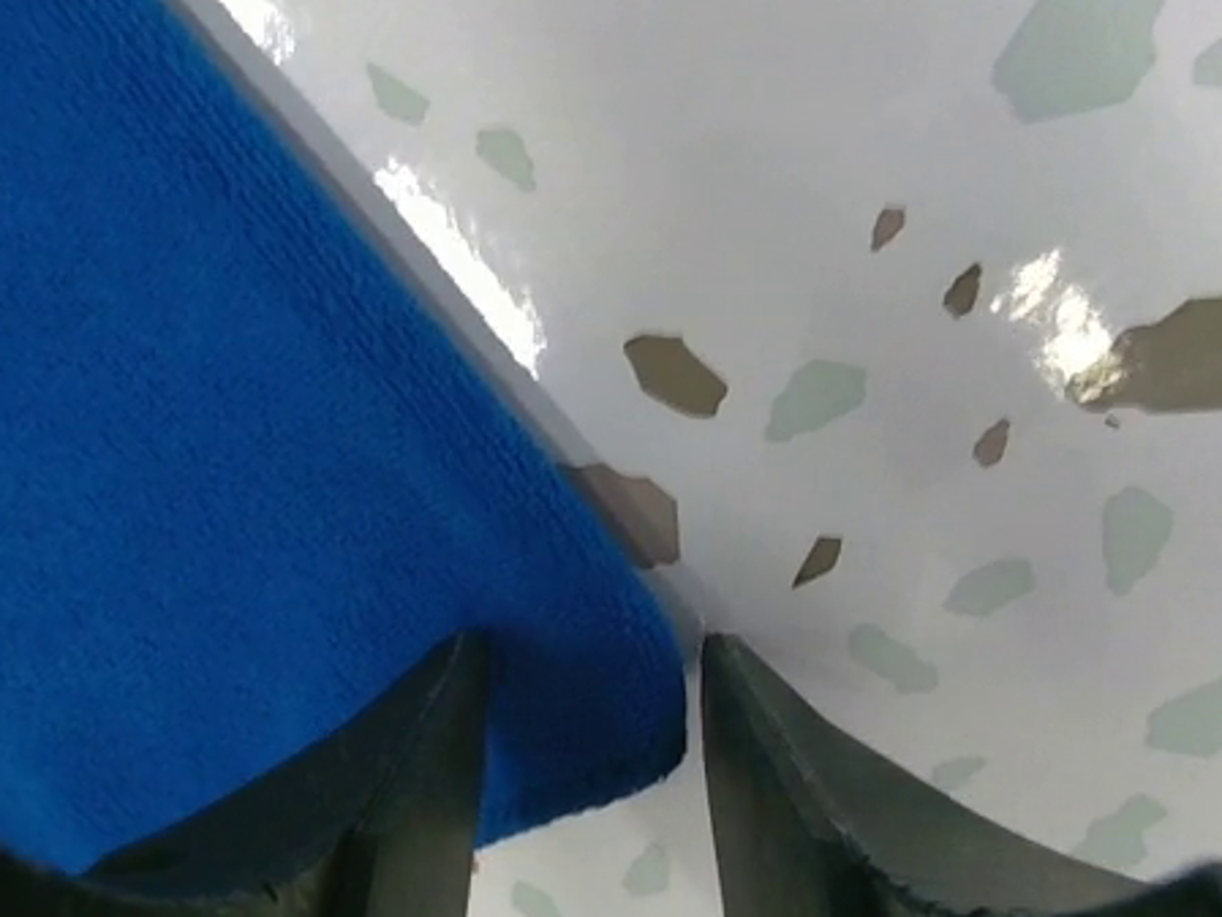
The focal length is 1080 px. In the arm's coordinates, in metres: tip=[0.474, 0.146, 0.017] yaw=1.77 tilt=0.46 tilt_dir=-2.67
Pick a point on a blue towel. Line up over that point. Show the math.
Blue towel: at (104, 472)
Going straight down, the gripper lands at: (591, 656)
Gap right in the image ~ -0.069 m
Gap up in the image ~ 0.024 m
Image right, in the arm's axes = (cos(yaw), sin(yaw)) = (cos(1.77), sin(1.77)) = (-0.198, 0.980)
Image up, in the arm's axes = (-sin(yaw), cos(yaw)) = (-0.980, -0.198)
Move = gap right * image right + gap up * image up = -0.069 * (-0.198, 0.980) + 0.024 * (-0.980, -0.198) = (-0.010, -0.072) m
Goal = tip + move = (0.474, 0.146) + (-0.010, -0.072) = (0.464, 0.074) m
Length of the move = sqrt((-0.010)**2 + (-0.072)**2) = 0.073 m
Lined up already (within 0.02 m)? 0.073 >= 0.02, so no
